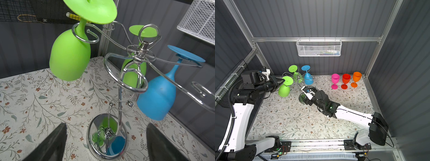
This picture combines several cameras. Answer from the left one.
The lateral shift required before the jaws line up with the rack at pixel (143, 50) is 7.2 cm right.
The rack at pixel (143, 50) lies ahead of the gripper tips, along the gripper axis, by 12.7 cm.
